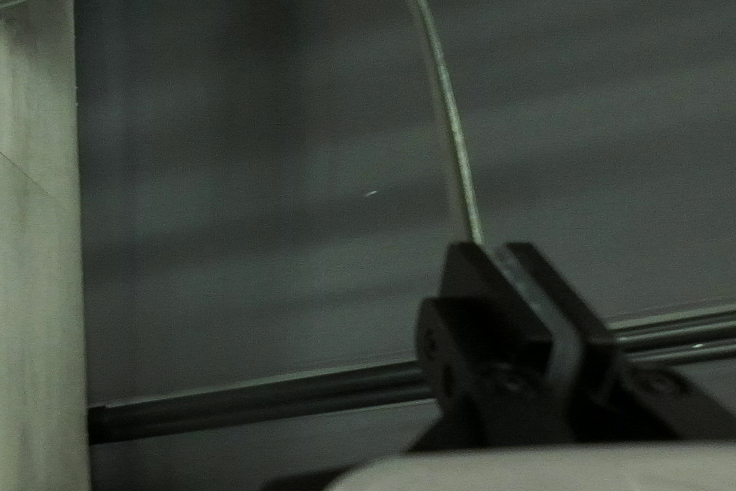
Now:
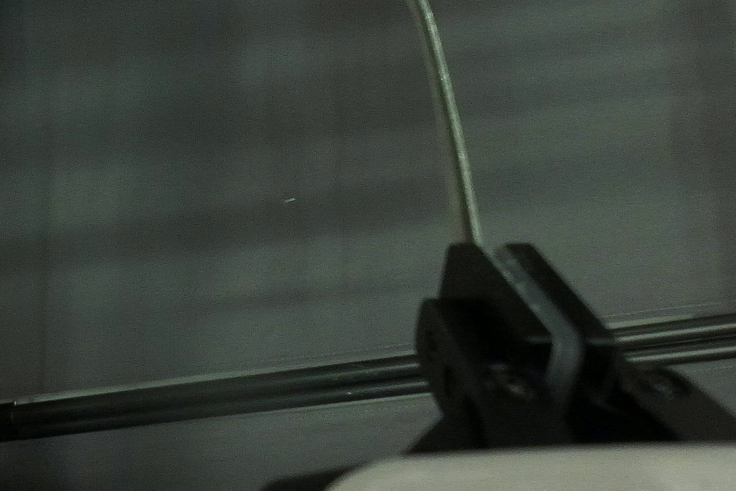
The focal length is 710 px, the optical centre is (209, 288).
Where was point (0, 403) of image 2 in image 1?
[93, 406]
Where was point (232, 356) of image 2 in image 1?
[317, 355]
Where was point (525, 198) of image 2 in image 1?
[626, 177]
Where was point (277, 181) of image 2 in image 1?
[356, 176]
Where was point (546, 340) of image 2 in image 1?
on the gripper
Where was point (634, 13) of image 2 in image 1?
out of view
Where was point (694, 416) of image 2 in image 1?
on the gripper
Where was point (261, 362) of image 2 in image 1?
[347, 360]
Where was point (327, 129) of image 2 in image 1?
[406, 119]
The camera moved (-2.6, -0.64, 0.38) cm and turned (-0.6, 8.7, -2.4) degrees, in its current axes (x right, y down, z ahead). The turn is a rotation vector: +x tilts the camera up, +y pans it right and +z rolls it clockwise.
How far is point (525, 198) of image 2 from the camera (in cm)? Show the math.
Same point in image 1: (626, 177)
Lens distortion: small
Without the rotation = (626, 177) rotated by (0.6, -8.7, 2.4) degrees = (496, 192)
Disparity in x = 496 - 525 = -29 px
Pixels from centre = 496 - 209 = 287 px
Depth = (focal length * move right - pixels from centre * move ahead) / disparity = (710 * (-2.6) - 287 * 0.38) / (-29) = (-1846 - 109.06) / (-29) = -1955.06 / (-29) = 67.4 cm
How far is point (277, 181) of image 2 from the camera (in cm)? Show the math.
Same point in image 1: (356, 176)
Lens distortion: small
Without the rotation = (356, 176) rotated by (0.6, -8.7, 2.4) degrees = (251, 175)
Disparity in x = 251 - 277 = -26 px
Pixels from centre = 251 - 209 = 42 px
Depth = (focal length * move right - pixels from centre * move ahead) / disparity = (710 * (-2.6) - 42 * 0.38) / (-26) = (-1846 - 15.96) / (-26) = -1861.96 / (-26) = 71.6 cm
